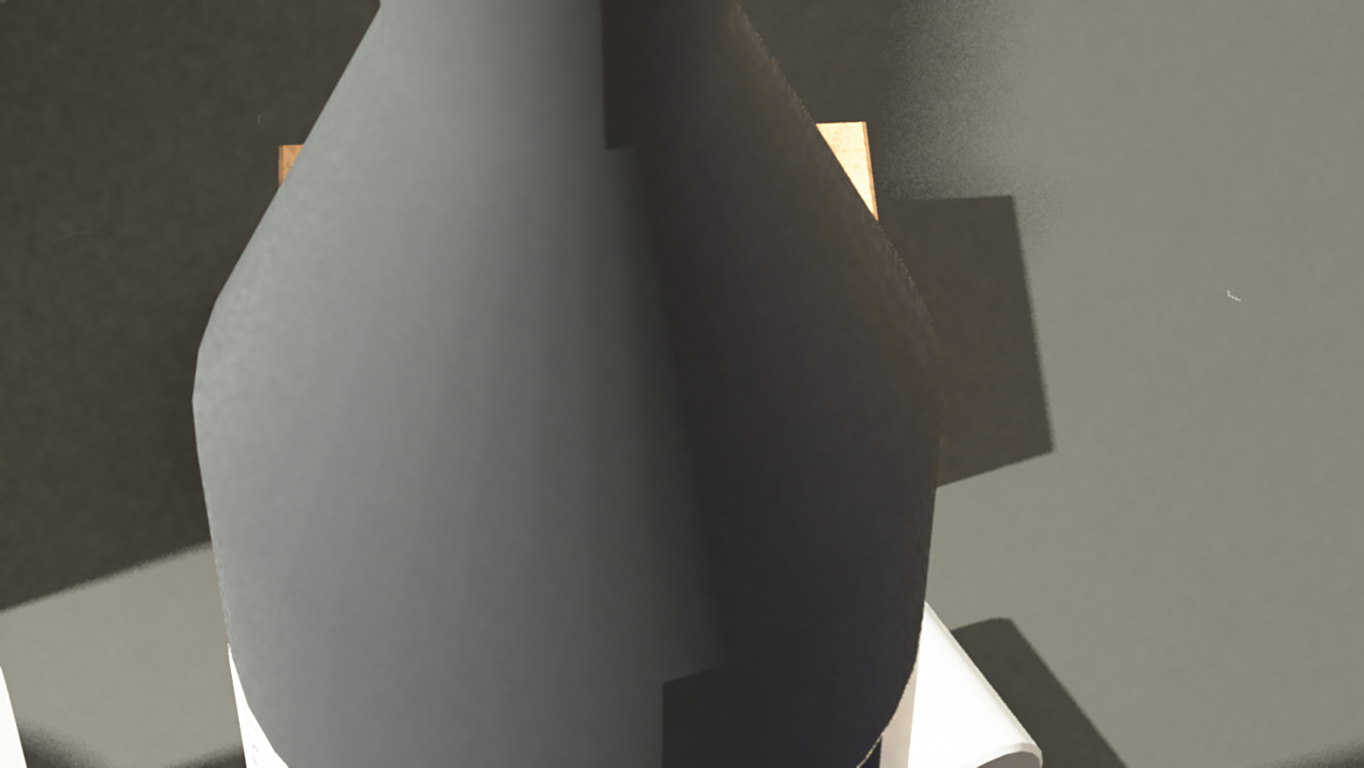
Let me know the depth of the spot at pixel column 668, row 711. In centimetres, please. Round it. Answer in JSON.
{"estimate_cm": 34}
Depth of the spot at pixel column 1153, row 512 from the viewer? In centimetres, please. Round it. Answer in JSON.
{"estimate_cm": 58}
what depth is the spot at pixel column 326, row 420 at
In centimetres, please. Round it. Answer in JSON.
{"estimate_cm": 33}
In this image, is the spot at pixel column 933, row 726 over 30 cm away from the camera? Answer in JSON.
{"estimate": true}
